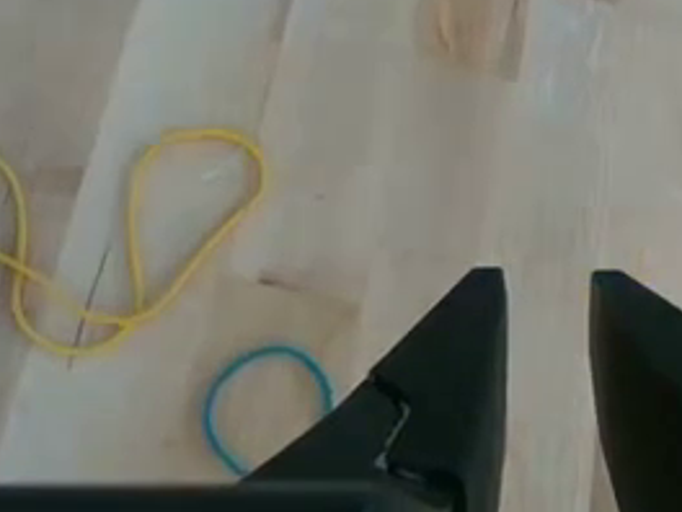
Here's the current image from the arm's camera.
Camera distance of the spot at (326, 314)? approx. 10.6 in
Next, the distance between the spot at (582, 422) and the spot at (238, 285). approx. 4.9 in
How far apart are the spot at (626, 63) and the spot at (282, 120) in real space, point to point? approx. 5.5 in
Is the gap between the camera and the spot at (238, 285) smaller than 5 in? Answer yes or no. no
